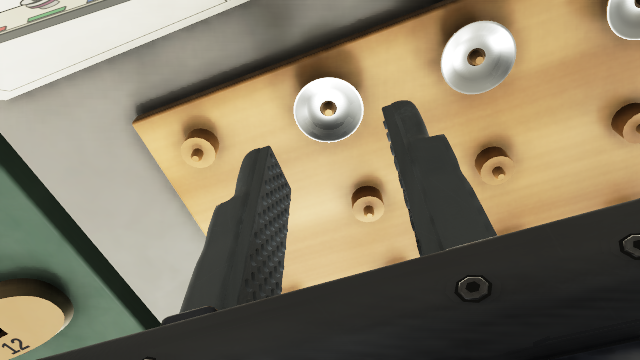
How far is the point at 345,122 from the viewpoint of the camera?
0.611 feet

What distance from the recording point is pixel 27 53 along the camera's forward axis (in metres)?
0.158

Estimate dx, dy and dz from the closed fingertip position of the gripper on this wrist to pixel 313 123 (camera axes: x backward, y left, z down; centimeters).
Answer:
(-3.1, 0.7, -1.3)

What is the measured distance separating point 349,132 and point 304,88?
0.087ft

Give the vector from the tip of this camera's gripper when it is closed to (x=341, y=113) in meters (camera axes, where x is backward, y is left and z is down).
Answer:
(-0.029, -0.004, -0.017)

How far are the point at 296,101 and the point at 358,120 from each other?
0.086 ft

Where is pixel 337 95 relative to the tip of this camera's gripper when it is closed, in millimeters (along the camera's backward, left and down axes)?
(-25, -2, -24)

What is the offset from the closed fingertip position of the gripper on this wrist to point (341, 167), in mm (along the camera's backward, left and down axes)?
(-54, -5, 4)

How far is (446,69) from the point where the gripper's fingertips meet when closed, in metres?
0.057

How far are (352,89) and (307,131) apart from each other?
0.084 feet

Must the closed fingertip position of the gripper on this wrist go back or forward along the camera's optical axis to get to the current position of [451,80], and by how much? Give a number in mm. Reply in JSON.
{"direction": "forward", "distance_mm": 19}

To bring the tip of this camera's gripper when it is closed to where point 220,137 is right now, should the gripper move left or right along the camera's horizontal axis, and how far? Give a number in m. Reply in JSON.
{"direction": "left", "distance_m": 0.049}

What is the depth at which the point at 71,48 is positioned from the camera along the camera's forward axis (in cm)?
16.5

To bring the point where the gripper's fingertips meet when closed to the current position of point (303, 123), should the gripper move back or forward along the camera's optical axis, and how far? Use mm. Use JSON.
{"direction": "forward", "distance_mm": 29}

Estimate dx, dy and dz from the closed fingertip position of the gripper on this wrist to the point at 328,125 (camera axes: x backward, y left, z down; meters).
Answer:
(-0.032, 0.001, -0.012)

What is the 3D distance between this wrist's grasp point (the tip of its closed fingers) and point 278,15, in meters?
0.065

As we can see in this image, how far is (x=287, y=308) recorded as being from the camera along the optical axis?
6.9 cm

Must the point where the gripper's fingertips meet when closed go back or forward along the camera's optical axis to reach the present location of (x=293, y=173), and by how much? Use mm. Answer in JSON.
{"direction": "forward", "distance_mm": 56}

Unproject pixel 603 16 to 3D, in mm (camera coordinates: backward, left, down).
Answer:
(-174, -109, -63)

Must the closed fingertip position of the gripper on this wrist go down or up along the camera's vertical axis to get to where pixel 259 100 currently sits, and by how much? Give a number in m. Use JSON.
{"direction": "up", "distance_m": 0.024}
